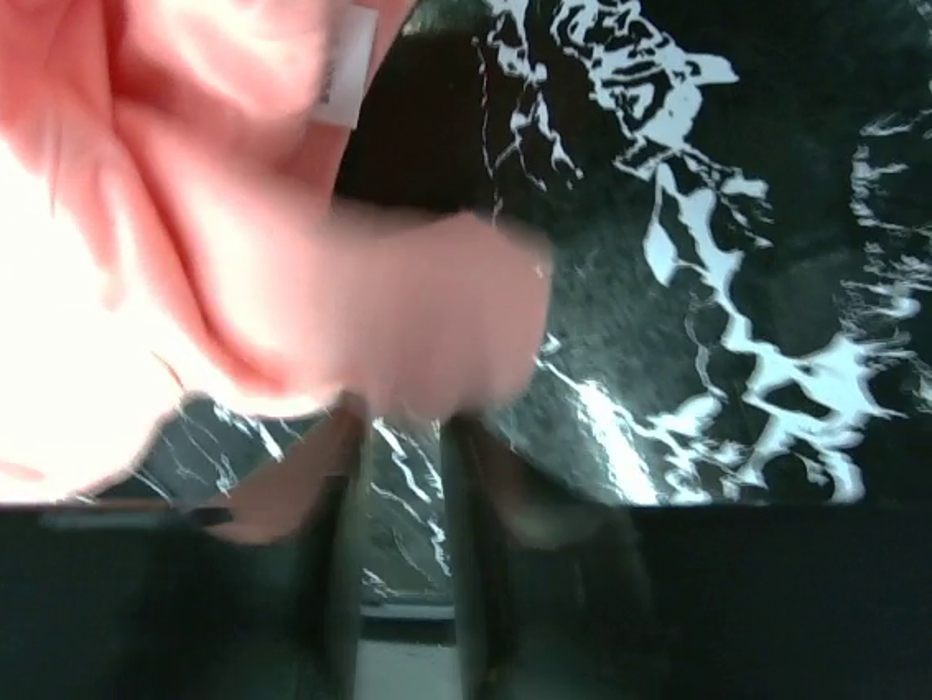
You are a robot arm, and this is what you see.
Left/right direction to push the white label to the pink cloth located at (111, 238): left.
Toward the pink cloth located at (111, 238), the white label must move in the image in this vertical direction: down.
